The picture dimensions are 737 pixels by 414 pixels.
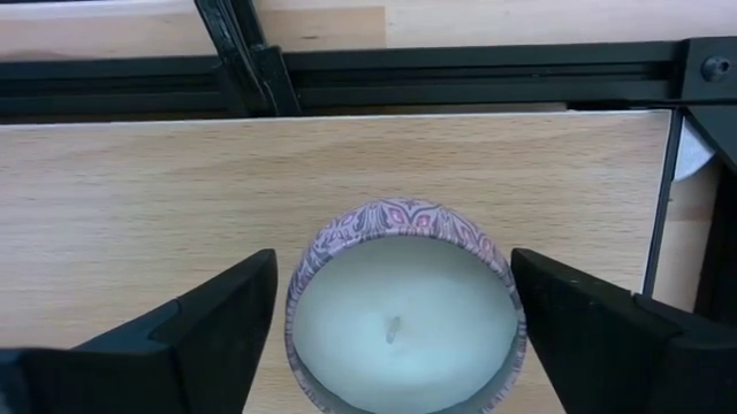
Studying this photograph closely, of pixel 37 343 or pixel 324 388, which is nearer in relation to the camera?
pixel 324 388

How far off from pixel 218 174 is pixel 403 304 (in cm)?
7.2

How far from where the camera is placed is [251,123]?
117mm

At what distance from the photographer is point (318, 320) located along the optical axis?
93mm

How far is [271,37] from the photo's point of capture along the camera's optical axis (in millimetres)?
147

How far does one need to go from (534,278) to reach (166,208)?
11.4 centimetres

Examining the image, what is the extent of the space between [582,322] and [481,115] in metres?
0.065

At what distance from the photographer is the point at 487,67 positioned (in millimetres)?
133

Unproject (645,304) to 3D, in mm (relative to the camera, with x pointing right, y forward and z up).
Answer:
(53, 70, -19)

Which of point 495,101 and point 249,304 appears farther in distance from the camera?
point 495,101

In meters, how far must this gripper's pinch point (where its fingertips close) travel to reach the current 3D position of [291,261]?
0.040

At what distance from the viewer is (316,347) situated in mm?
95

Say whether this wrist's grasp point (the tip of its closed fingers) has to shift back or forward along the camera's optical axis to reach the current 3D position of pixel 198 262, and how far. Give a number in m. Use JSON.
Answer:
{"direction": "forward", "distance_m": 0.020}

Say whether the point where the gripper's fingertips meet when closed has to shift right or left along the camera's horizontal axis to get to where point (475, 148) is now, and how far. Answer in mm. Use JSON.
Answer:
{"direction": "right", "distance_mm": 23}

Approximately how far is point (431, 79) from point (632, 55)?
6.9cm

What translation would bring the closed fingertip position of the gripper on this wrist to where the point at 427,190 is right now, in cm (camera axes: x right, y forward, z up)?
(0.9, 1.1, 2.3)

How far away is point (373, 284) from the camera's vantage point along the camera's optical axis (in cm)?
9.1

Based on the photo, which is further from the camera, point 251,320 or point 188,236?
point 188,236

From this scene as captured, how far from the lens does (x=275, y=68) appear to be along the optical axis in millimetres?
130

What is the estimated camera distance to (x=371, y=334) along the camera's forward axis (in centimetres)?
9.5

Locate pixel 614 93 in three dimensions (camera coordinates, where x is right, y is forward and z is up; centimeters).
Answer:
(8.7, 13.1, 3.9)

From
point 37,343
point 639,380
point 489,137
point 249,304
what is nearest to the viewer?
point 639,380

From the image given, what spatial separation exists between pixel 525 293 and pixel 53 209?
0.152 m

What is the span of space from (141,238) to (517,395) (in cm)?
14.6

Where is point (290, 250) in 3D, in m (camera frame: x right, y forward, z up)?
(-0.026, 0.127, -0.015)

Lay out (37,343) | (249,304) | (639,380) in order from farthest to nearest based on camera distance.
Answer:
(37,343)
(249,304)
(639,380)

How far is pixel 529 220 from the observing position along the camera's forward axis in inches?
4.83
